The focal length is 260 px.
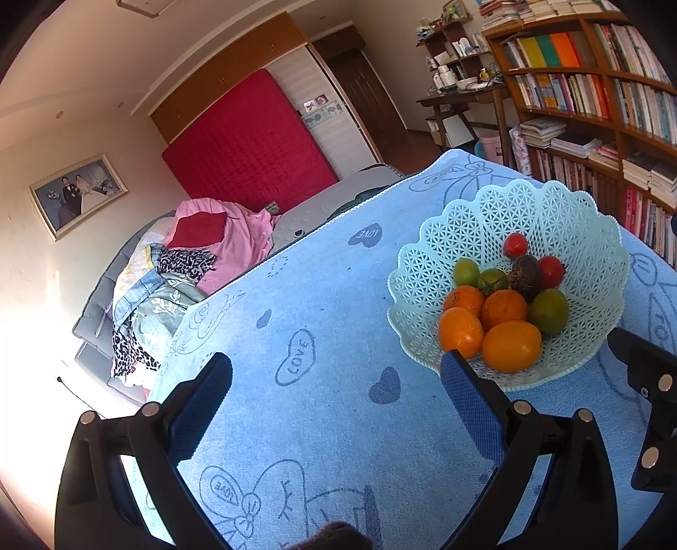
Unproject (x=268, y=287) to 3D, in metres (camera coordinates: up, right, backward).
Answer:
(-0.016, -0.129, -0.487)

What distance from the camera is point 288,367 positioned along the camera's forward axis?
0.30m

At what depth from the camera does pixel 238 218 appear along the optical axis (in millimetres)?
1947

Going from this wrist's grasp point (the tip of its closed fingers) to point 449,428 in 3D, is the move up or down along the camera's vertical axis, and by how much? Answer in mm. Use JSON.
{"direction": "down", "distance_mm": 77}

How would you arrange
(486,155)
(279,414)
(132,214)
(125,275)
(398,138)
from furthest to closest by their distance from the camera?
(398,138) > (132,214) > (486,155) > (125,275) > (279,414)

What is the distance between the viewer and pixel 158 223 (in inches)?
77.68

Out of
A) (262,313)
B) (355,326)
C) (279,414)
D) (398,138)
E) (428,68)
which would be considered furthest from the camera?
(398,138)

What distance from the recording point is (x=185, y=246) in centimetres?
156.7

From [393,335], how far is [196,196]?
3602 mm

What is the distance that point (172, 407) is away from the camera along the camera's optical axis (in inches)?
2.59

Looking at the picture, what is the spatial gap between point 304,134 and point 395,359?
3034 millimetres

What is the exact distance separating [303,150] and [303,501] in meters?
3.13

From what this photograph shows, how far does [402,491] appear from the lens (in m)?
0.14

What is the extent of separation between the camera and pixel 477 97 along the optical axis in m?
1.15

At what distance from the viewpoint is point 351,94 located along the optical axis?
431.9 cm

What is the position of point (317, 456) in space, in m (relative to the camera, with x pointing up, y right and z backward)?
(-0.158, -0.017, -0.194)

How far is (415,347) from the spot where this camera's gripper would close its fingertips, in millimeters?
83

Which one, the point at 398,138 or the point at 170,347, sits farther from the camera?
the point at 398,138

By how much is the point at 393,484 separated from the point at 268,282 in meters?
0.43

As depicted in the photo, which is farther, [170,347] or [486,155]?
[486,155]

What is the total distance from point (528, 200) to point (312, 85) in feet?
11.26

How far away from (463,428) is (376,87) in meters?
5.84

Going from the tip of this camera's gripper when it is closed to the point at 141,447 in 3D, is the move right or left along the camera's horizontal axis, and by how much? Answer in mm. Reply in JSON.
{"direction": "left", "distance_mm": 52}

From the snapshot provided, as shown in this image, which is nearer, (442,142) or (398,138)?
(442,142)

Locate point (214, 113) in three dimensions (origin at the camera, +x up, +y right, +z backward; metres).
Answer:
(2.043, -1.494, -2.479)

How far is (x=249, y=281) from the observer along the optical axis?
56.4cm

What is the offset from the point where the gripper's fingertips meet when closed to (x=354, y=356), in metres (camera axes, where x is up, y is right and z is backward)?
(-0.046, 0.020, -0.134)
